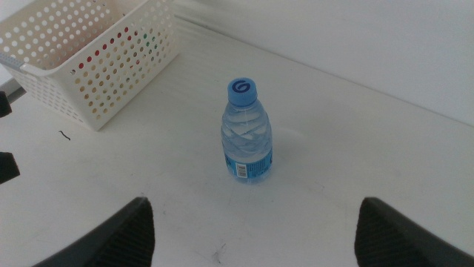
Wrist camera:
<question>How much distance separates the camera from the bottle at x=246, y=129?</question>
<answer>38.2 cm from the camera.</answer>
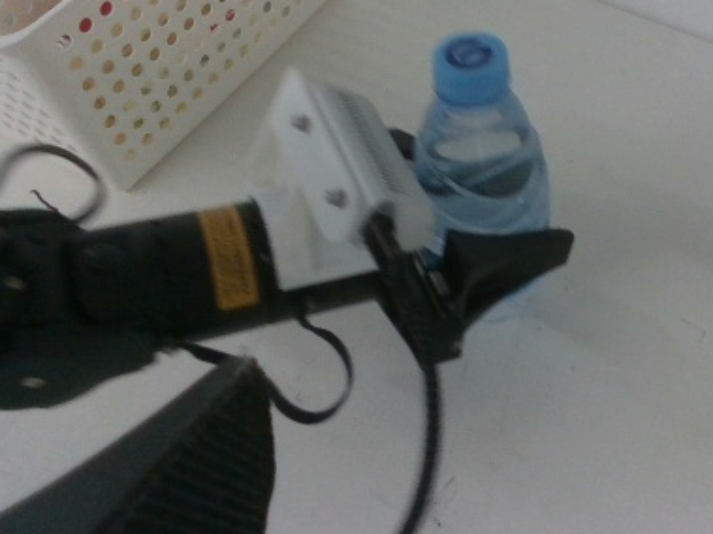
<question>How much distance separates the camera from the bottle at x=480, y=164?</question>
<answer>37.0 cm from the camera.</answer>
